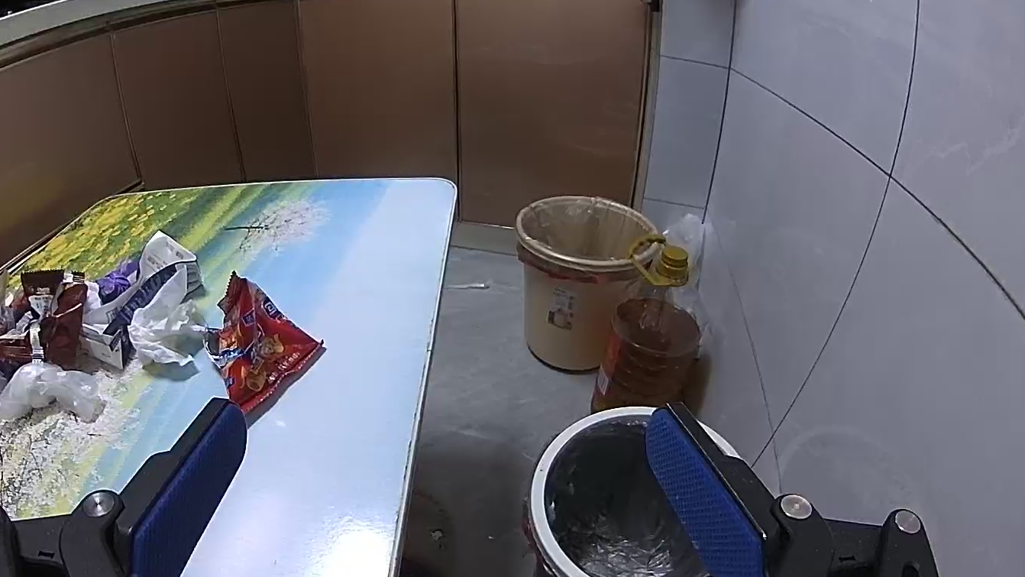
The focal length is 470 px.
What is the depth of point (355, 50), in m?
1.126
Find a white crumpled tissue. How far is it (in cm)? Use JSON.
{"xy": [164, 332], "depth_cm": 29.7}
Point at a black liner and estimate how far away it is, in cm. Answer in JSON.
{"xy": [619, 511], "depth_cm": 53.9}
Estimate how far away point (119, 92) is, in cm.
67.4
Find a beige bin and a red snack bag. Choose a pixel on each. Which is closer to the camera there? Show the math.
Beige bin: pixel (577, 282), depth ≈ 77.8 cm
Red snack bag: pixel (263, 348), depth ≈ 28.8 cm
Compare the depths: 28.8 < 77.8
Answer: red snack bag
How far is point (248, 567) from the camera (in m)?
0.185
